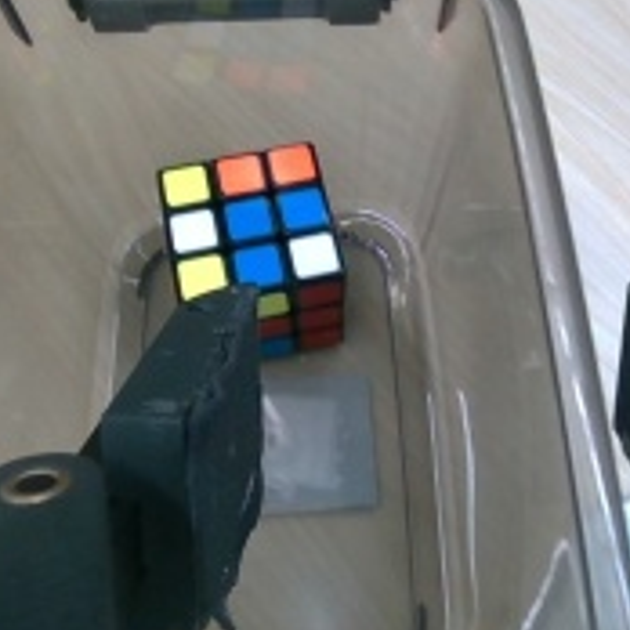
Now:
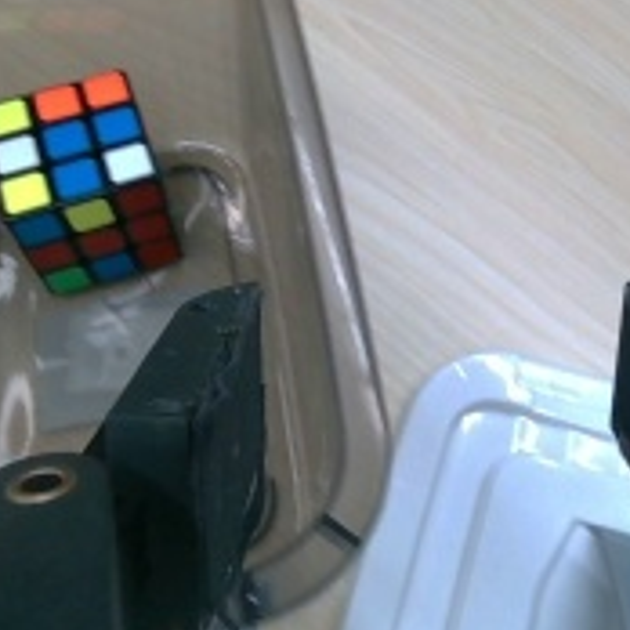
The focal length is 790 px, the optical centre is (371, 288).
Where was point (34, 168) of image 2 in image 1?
[212, 247]
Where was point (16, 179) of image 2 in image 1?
[193, 257]
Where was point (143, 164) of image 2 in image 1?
[328, 257]
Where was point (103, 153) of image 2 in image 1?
[287, 241]
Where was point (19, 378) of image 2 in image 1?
hidden
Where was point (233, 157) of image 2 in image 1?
[405, 234]
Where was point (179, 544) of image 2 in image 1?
on the gripper
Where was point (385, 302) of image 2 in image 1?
hidden
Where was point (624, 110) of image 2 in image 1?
out of view
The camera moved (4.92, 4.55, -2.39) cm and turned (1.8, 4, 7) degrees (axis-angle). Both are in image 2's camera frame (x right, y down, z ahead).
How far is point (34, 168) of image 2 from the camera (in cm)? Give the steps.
Match in image 1: (212, 247)
Lens distortion: small
Corrected for the turn = (212, 247) rotated by (-1.8, -4, -7) degrees = (152, 295)
Disparity in y = 295 − 168 = 127 px
Pixels from centre = 295 − 288 = 7 px
Depth = (focal length × move down − pixels from centre × move ahead) ÷ disparity = (790 × 4.55 − 7 × (-2.39)) ÷ 127 = (3594.5 − (-16.73)) ÷ 127 = 3611.23 ÷ 127 = 28.4 cm
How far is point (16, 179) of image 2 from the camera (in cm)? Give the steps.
Match in image 1: (193, 257)
Lens distortion: small
Corrected for the turn = (193, 257) rotated by (-1.8, -4, -7) degrees = (133, 307)
Disparity in y = 307 − 179 = 128 px
Pixels from centre = 307 − 288 = 19 px
Depth = (focal length × move down − pixels from centre × move ahead) ÷ disparity = (790 × 4.55 − 19 × (-2.39)) ÷ 128 = (3594.5 − (-45.41)) ÷ 128 = 3639.91 ÷ 128 = 28.4 cm
